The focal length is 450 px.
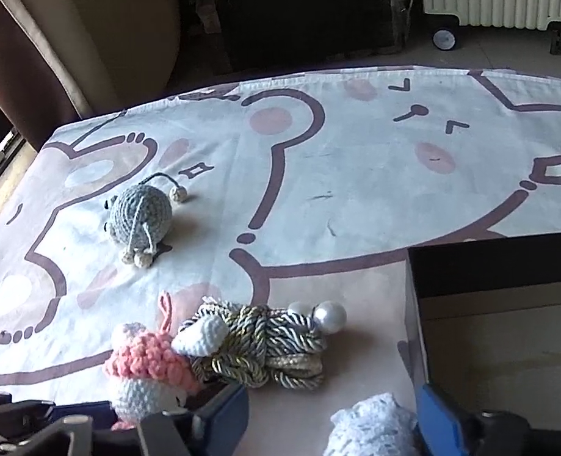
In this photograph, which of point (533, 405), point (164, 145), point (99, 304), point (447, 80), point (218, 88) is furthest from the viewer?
point (218, 88)

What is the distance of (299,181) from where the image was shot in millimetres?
384

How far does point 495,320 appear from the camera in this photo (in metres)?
0.250

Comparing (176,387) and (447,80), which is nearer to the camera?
(176,387)

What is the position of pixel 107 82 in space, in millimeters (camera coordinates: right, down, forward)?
(-269, -227, 640)

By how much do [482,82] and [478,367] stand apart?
327mm

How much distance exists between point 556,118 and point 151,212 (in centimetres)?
38.3

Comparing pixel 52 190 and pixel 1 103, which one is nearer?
pixel 52 190

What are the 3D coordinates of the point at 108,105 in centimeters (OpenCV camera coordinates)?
(-26.4, -18.9, 64.5)

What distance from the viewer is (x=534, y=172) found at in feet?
1.107

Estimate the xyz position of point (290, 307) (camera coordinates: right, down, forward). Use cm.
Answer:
(0.6, 4.6, 26.0)

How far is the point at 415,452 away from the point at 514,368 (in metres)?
0.088

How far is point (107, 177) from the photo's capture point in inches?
18.53

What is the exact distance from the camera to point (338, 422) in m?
0.205

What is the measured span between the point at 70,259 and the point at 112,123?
228 mm

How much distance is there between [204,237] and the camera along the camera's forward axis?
1.188ft

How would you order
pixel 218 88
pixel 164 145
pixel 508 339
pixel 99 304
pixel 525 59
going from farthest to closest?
pixel 525 59, pixel 218 88, pixel 164 145, pixel 99 304, pixel 508 339

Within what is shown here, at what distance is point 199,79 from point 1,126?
1.455ft

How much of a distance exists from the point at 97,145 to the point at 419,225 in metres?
0.397

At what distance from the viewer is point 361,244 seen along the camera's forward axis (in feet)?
1.047

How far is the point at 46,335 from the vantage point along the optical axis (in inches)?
13.04

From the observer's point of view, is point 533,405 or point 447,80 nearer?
point 533,405

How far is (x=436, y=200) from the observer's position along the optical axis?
13.17 inches
